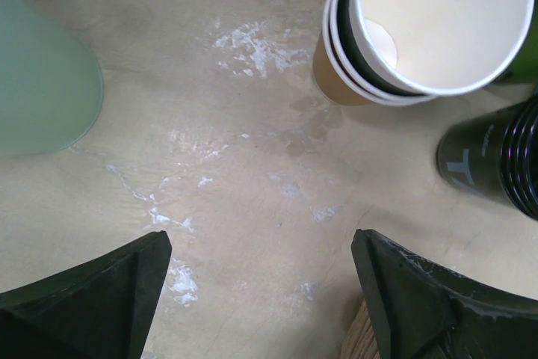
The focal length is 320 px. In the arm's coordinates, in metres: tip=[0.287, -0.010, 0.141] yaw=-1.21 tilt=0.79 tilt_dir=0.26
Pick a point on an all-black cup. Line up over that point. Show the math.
All-black cup: pixel (515, 153)
Going straight down, the gripper lands at: (253, 205)
Offset right in the image: about 0.148 m
Offset up in the image: about 0.041 m
Image right, in the arm's axes = (cos(yaw), sin(yaw)) = (cos(-1.21), sin(-1.21)) = (0.353, -0.936)
Image up, in the arm's axes = (-sin(yaw), cos(yaw)) = (0.936, 0.353)
Move = offset right * image right + offset up * image up = 0.148 * (0.353, -0.936) + 0.041 * (0.936, 0.353) = (0.091, -0.124) m
New position = tip + move = (0.287, -0.010) + (0.091, -0.124) = (0.378, -0.134) m
Length of the move = sqrt(0.091^2 + (-0.124)^2) = 0.154 m
Lined up before moving (within 0.02 m)? 0.154 >= 0.02, so no
